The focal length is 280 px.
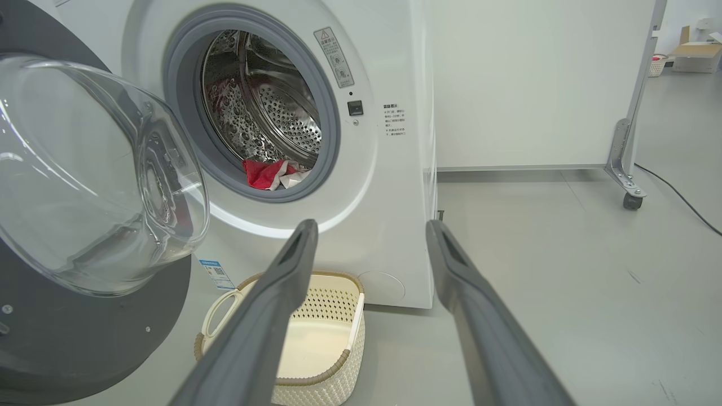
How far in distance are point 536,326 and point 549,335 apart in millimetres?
27

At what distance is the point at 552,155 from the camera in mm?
884

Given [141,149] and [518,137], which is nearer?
[141,149]

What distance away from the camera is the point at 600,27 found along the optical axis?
662 mm

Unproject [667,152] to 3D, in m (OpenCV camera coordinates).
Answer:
(1.158, -0.270, 0.974)

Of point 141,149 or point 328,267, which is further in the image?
point 328,267

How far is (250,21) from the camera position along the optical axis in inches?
14.71

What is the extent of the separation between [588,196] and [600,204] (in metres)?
0.059

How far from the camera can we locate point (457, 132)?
36.46 inches

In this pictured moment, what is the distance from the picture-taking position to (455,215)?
896 mm

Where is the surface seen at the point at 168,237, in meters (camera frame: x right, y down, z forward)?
(-0.222, 0.016, 0.315)

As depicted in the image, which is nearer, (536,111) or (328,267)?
(328,267)

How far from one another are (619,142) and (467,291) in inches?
42.26

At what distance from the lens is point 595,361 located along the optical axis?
1.462ft

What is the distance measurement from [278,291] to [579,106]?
3.392 feet

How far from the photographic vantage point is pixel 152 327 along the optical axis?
35.2 centimetres

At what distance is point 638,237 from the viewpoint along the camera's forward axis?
2.191ft

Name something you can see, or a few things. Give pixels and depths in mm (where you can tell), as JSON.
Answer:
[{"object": "cream basket", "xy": [344, 349]}, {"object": "cable", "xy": [699, 215]}, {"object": "washing machine", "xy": [388, 186], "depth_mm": 433}]
